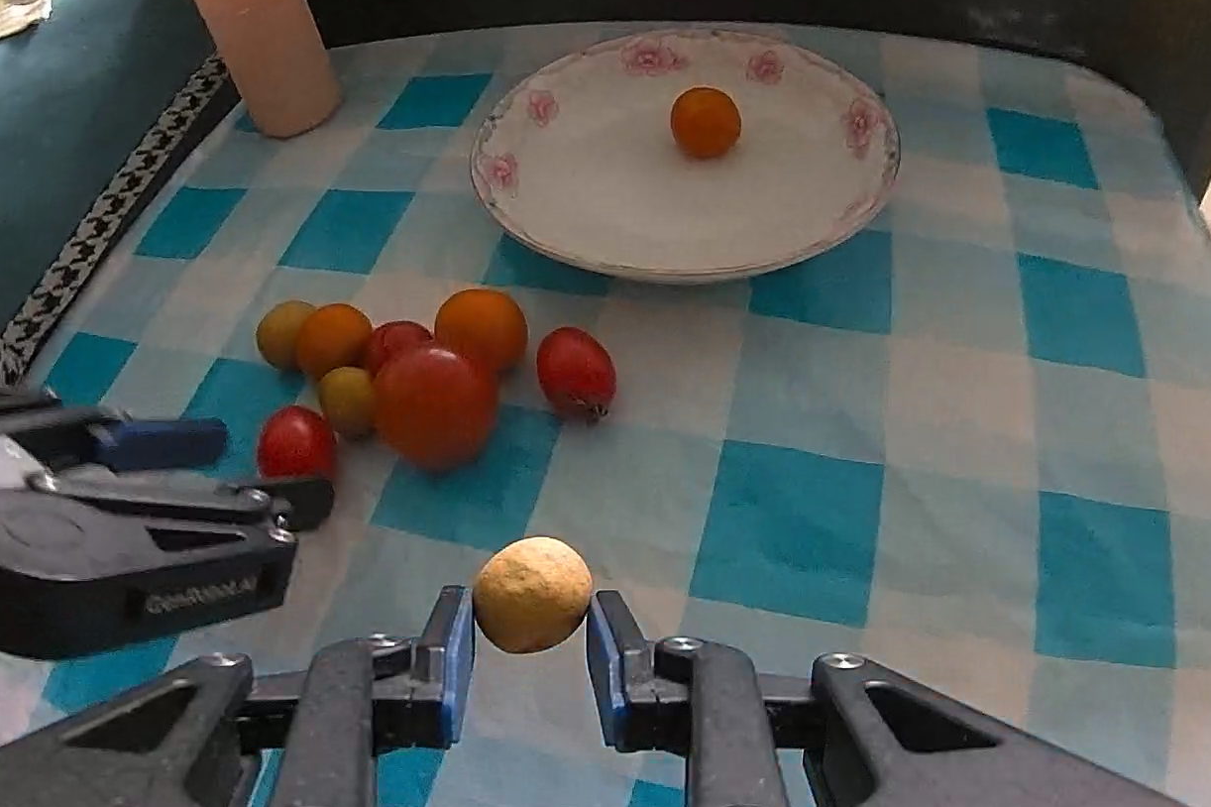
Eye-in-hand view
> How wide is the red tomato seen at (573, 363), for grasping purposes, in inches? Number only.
1.0
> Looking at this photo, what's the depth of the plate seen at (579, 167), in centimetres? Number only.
32.2
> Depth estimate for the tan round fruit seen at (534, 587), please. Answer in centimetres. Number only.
13.6
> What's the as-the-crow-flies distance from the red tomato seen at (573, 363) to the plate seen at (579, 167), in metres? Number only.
0.126
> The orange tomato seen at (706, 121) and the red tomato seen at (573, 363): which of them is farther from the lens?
orange tomato
